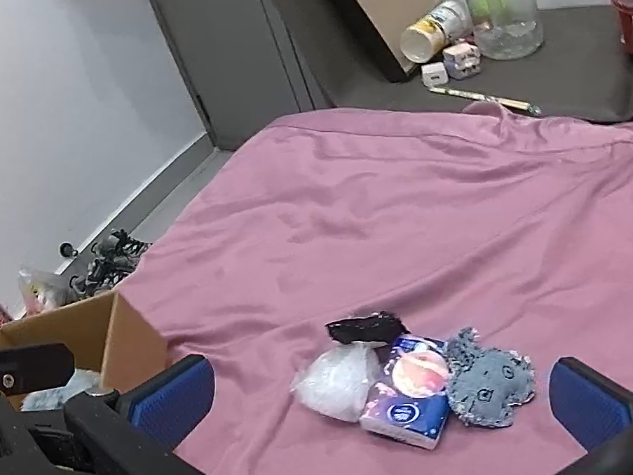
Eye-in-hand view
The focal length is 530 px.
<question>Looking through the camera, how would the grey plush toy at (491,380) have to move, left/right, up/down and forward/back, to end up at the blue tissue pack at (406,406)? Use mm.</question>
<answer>Left 57 millimetres; down 16 millimetres; back 1 millimetre</answer>
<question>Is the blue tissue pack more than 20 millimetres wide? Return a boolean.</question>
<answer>True</answer>
